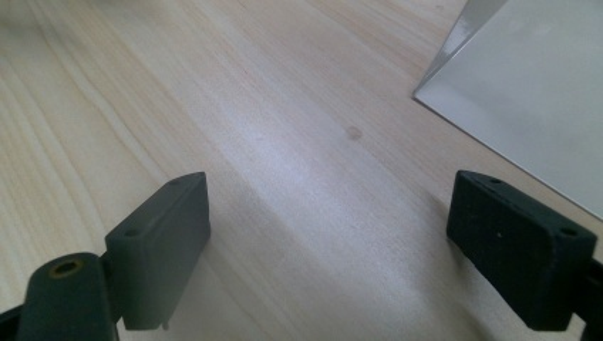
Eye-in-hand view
Q: does point (239, 318) sit closer to the lens than point (192, 67) does
True or false?
A: true
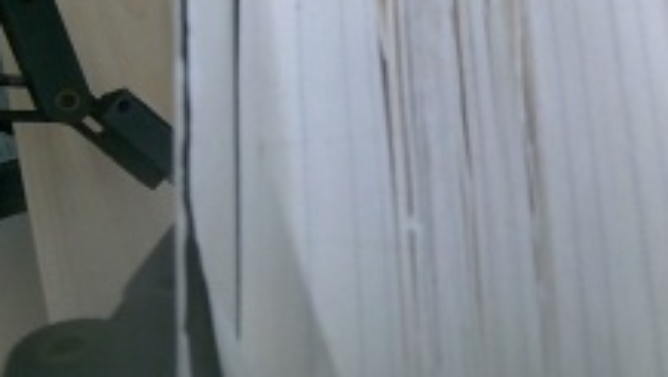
Q: does point (62, 237) sit closer to the lens than point (418, 19) does
True or false?
A: false
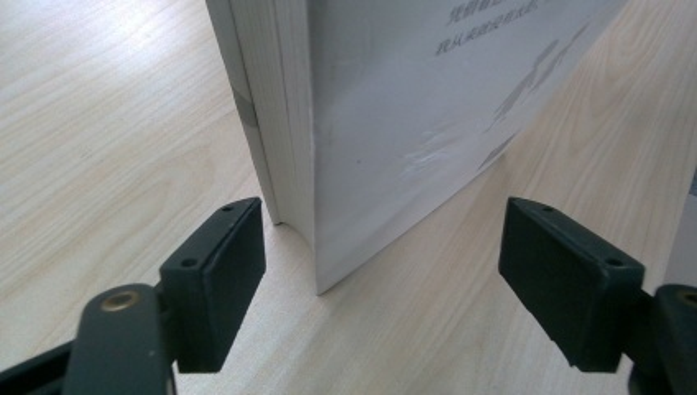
Q: does point (681, 219) sit closer to the lens than point (385, 211) does
True or false?
A: false
